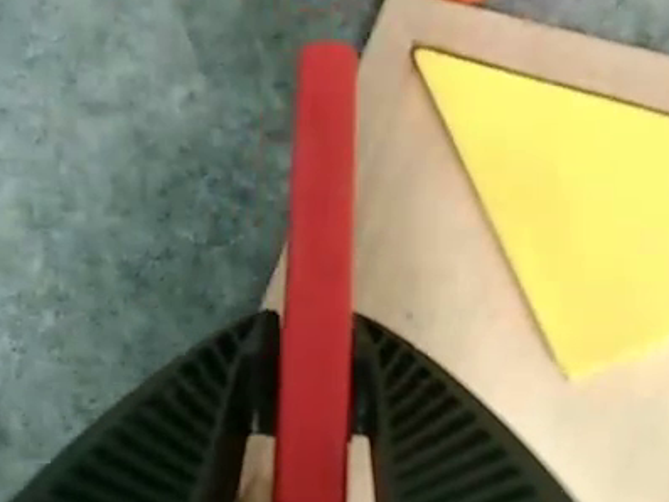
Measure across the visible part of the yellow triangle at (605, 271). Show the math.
Real span ≈ 4.8 cm
Edges: (577, 376), (649, 111)
Apparent span = √((649 - 577)² + (376 - 111)²) = 275 px
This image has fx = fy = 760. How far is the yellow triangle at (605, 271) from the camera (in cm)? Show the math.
Depth = focal length · real span / apparent span = 760 · 4.8 / 275 = 13.3 cm
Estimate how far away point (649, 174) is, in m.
0.133
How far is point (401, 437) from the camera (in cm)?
9.8
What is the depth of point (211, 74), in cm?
17.8
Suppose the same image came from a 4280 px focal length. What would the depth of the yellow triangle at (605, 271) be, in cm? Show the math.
Depth = focal length · real span / apparent span = 4280 · 4.8 / 275 = 74.7 cm
